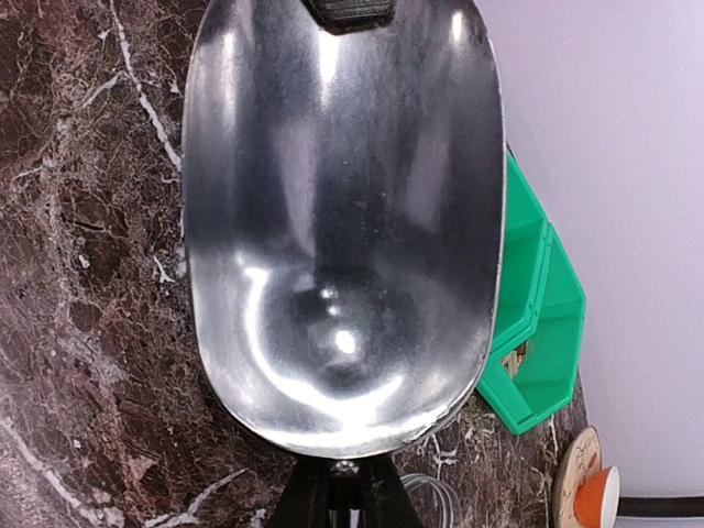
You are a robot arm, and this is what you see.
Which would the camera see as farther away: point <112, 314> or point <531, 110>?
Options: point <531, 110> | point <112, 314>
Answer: point <531, 110>
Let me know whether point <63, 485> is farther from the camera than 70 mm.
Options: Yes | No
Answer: Yes
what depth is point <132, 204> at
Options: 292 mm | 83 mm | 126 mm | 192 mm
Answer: 192 mm
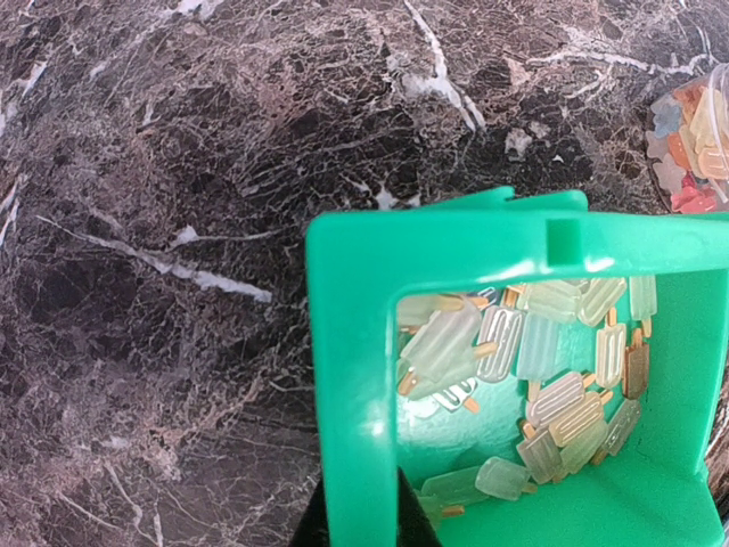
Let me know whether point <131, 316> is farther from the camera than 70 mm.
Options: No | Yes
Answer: Yes
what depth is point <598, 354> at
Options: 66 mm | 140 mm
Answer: 140 mm
